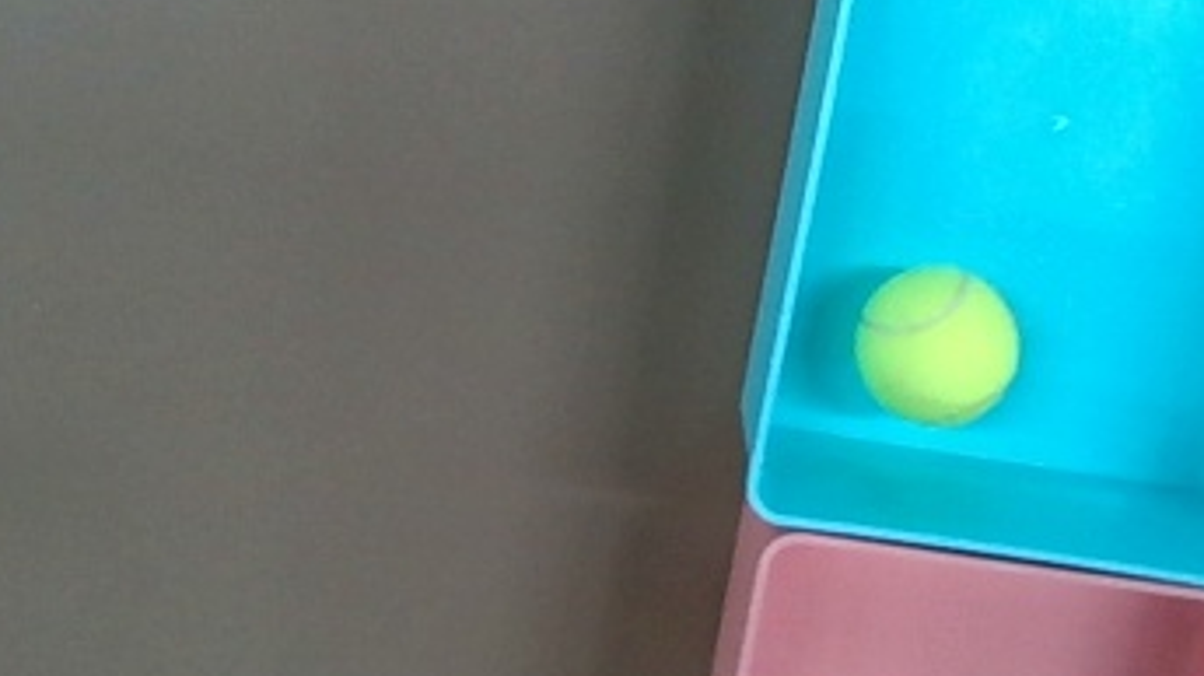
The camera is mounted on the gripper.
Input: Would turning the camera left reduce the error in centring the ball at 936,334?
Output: No
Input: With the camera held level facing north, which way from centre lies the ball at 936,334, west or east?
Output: East
